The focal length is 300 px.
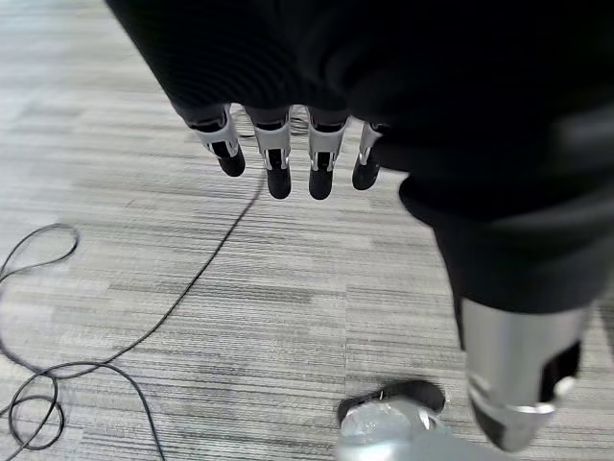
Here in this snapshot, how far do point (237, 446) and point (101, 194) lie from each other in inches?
25.51

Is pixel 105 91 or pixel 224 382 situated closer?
pixel 224 382

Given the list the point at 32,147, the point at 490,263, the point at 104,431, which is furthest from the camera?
the point at 32,147

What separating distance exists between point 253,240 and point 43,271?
0.449 m

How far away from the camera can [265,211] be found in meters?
0.737

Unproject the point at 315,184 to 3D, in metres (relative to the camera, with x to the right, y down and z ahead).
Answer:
(0.002, -0.042, 0.197)

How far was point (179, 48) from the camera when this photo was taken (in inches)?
2.57

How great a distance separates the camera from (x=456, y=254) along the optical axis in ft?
0.220

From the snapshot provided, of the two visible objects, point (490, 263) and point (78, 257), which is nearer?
point (490, 263)

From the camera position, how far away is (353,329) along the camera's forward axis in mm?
621

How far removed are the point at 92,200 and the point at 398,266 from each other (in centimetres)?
74.7

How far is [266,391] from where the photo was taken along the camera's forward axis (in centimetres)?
56.4

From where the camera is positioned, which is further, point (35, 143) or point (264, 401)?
point (35, 143)

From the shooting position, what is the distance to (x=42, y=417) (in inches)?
21.01

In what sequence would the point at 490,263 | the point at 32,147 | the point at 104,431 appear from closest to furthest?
the point at 490,263, the point at 104,431, the point at 32,147

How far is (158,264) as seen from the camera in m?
0.668

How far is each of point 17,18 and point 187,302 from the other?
3.934 ft

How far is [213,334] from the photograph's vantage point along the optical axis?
60.5cm

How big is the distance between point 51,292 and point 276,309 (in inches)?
18.57

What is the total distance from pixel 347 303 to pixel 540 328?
0.584 m

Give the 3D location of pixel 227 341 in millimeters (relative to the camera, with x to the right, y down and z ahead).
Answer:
(-168, 185, 600)

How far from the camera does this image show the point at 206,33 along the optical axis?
0.060 metres

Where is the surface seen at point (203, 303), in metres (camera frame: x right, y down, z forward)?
(-0.228, 0.117, 0.633)
